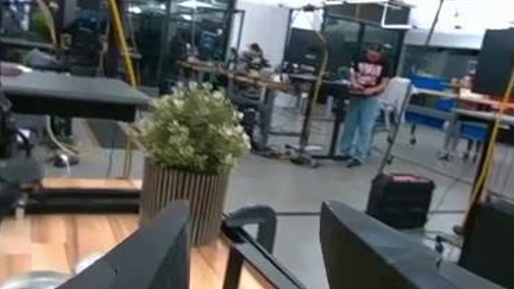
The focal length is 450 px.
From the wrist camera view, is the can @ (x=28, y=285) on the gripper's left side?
Yes

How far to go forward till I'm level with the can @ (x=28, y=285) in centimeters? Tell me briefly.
19.1 cm or so.

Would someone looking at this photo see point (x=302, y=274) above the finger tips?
No.

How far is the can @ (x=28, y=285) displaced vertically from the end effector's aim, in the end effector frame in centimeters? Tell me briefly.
Shift 17.3 cm down to line up.

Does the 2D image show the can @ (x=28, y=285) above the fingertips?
No.

